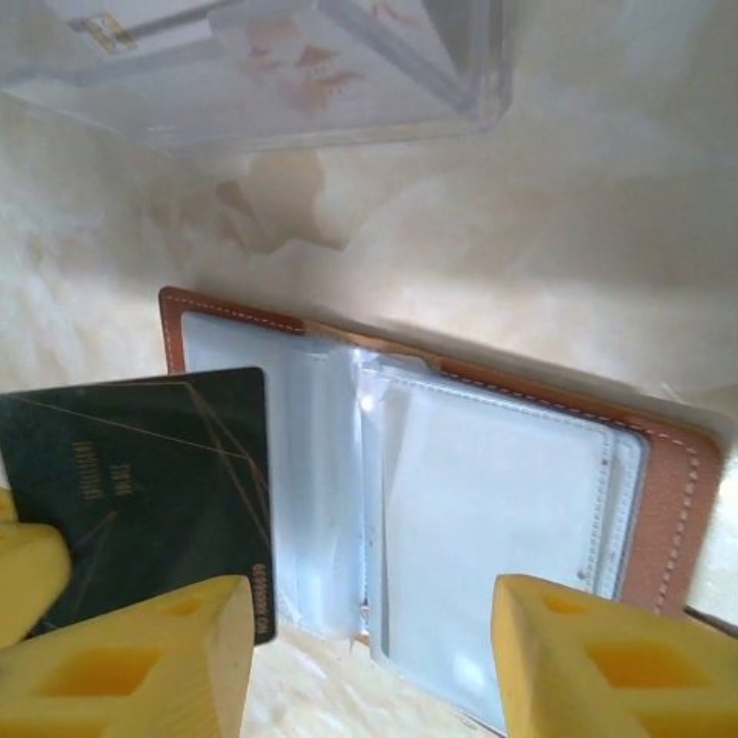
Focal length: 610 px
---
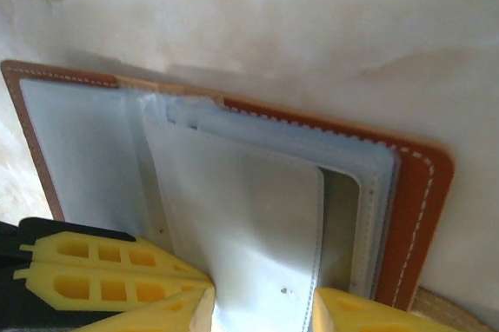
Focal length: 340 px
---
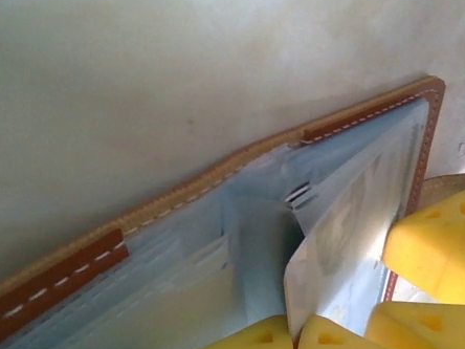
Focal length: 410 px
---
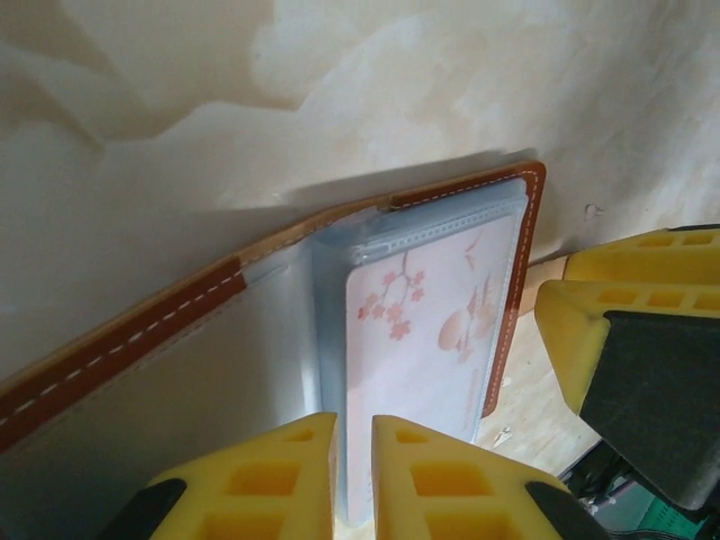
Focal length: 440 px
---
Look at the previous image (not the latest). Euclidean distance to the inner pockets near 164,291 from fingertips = 33 mm.
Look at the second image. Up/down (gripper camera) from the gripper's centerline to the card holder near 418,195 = Up.
